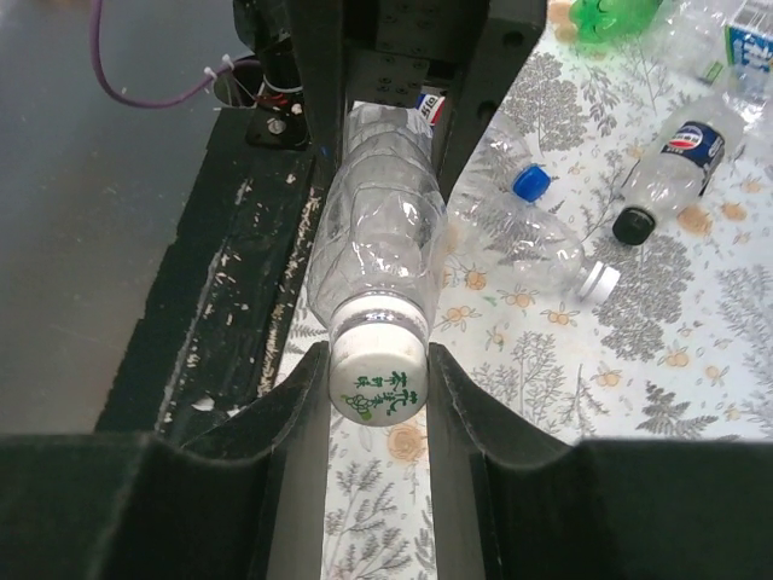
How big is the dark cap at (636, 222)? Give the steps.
True size ≈ 3.0 cm
Endpoints: (624, 242), (644, 210)
Size in the image = √((644 − 624)² + (242 − 210)²) = 38 px
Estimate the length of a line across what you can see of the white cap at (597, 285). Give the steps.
True size ≈ 2.9 cm
Endpoints: (590, 299), (609, 267)
Size in the image = √((609 − 590)² + (299 − 267)²) = 37 px
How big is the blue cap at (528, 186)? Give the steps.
True size ≈ 2.9 cm
Endpoints: (519, 196), (544, 171)
Size in the image = √((544 − 519)² + (196 − 171)²) = 35 px
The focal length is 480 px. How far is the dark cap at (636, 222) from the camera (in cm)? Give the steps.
Distance from the camera = focal length × true size / size in the image = 480 × 3.0 / 38 = 37.9 cm
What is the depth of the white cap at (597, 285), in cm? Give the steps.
Distance from the camera = focal length × true size / size in the image = 480 × 2.9 / 37 = 37.6 cm
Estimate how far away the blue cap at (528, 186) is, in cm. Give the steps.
Distance from the camera = focal length × true size / size in the image = 480 × 2.9 / 35 = 39.8 cm
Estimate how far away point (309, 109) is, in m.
0.203
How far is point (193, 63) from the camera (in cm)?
58.7
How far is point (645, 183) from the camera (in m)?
0.403
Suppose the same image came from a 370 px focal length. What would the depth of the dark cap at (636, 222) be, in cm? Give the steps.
Distance from the camera = focal length × true size / size in the image = 370 × 3.0 / 38 = 29.2 cm
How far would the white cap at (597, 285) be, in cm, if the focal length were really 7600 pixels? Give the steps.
Distance from the camera = focal length × true size / size in the image = 7600 × 2.9 / 37 = 595.7 cm
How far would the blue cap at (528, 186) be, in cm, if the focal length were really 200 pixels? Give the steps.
Distance from the camera = focal length × true size / size in the image = 200 × 2.9 / 35 = 16.6 cm
